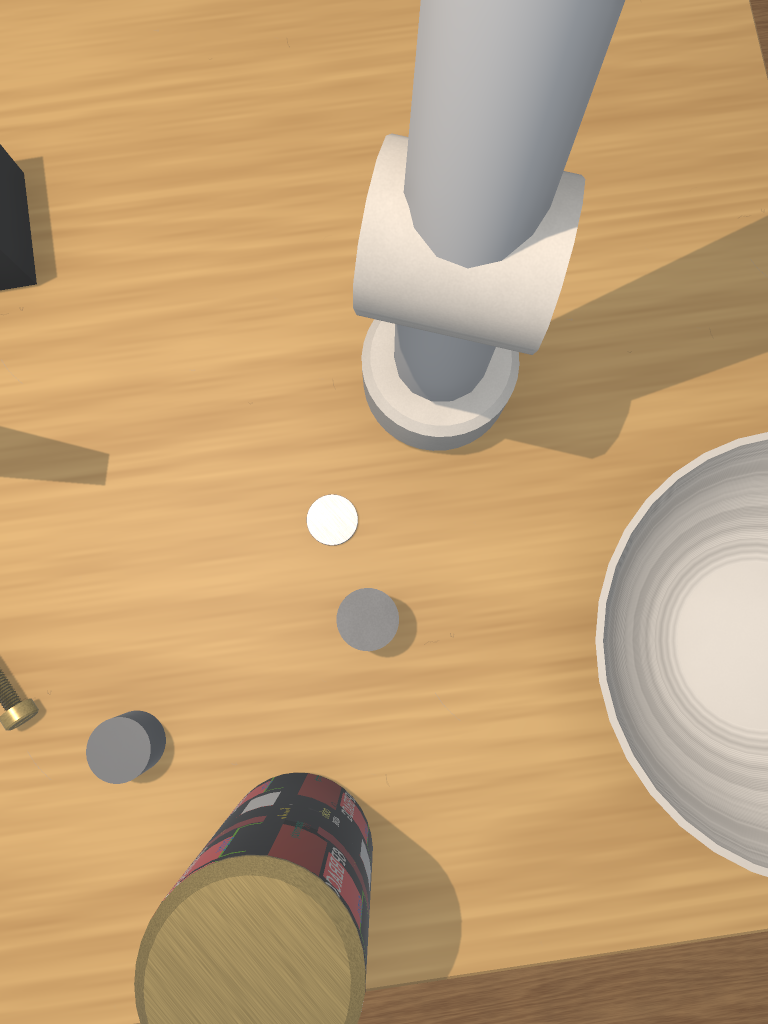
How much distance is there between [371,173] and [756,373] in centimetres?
21.6

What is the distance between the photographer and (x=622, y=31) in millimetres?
381

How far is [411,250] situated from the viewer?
20.2cm

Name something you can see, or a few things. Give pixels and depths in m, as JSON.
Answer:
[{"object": "coin", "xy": [332, 520], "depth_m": 0.343}, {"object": "cylinder", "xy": [367, 619], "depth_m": 0.310}]

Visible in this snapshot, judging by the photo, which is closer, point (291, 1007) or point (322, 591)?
point (291, 1007)

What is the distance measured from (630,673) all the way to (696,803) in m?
0.06

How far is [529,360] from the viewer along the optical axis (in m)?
0.36

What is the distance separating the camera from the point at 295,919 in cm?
20.5

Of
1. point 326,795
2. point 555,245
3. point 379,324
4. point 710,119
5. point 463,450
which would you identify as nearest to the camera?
point 555,245

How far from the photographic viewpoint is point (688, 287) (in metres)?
0.36

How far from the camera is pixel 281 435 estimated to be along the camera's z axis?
0.35 m

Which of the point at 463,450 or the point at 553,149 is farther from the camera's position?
the point at 463,450

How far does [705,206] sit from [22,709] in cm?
40.5

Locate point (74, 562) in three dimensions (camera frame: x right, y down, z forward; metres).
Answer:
(-0.146, 0.024, 0.342)

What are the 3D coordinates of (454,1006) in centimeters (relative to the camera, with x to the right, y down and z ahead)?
(10.3, 72.5, 106.6)

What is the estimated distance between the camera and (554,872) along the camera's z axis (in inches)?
12.68

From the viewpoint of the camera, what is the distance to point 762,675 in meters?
0.33

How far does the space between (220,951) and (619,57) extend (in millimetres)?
435
